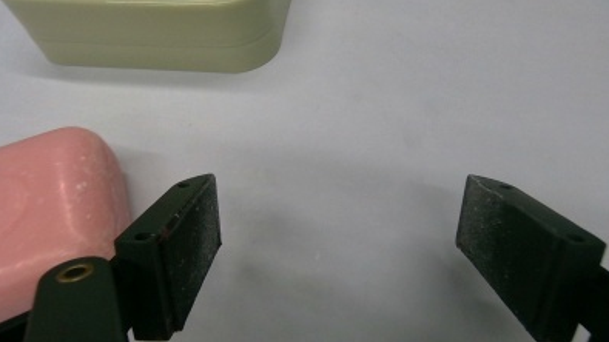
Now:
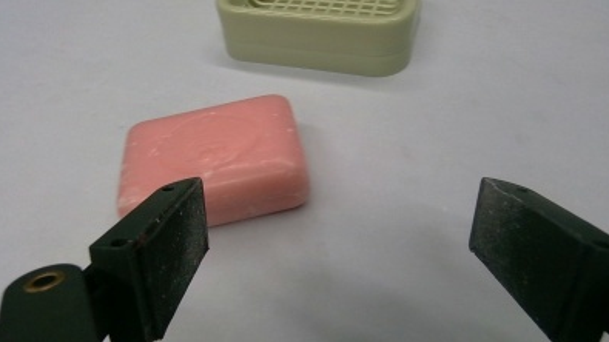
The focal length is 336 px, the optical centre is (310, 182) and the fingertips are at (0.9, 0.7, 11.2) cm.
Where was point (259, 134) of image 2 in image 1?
[29, 202]
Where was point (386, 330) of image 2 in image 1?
out of view
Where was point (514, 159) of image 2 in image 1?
[402, 171]
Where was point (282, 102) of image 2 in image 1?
[80, 138]
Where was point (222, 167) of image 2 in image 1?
out of view
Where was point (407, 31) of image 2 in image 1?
[267, 7]
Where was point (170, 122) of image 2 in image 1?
out of view
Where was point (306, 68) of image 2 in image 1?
[150, 68]
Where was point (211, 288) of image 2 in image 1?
out of view
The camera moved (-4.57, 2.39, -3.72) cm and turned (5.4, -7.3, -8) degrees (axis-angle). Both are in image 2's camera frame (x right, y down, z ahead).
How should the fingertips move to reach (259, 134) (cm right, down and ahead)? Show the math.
In image 1: (29, 202)
Lens distortion: small
Without the rotation = (29, 202) rotated by (-5.4, 7.3, 8) degrees = (92, 197)
Parallax in x = 92 − 259 = -167 px
Pixels from centre = 92 − 310 = -218 px
Depth = (focal length × move right − pixels from centre × move ahead) ÷ parallax = (336 × (-4.57) − (-218) × (-3.72)) ÷ (-167) = (-1535.52 − 810.96) ÷ (-167) = -2346.48 ÷ (-167) = 14.1 cm
Right of the camera = (x − centre x) × depth ÷ focal length = (259 − 310) × 14.1 ÷ 336 = -2.1 cm
Down from the camera = (y − centre y) × depth ÷ focal length = (134 − 182) × 14.1 ÷ 336 = -2.0 cm
From the fingertips = (right, down, depth) − fingertips = (-2.1, -2.0, 14.1) − (0.9, 0.7, 11.2) = (-3.0, -2.7, 2.9) cm
If I closed now, would that point be between the fingertips? no
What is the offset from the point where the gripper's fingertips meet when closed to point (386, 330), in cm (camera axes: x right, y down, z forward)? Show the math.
In image 1: out of view, so can't triangulate
Depth by eye ≈ 11.8 cm
Right of the camera = (x − centre x) × depth ÷ focal length = (386 − 310) × 11.8 ÷ 336 = 2.7 cm
Down from the camera = (y − centre y) × depth ÷ focal length = (330 − 182) × 11.8 ÷ 336 = 5.2 cm
From the fingertips = (right, down, depth) − fingertips = (2.7, 5.2, 11.8) − (0.9, 0.7, 11.2) = (1.8, 4.5, 0.6) cm
If I closed now, would that point be between the fingertips? no
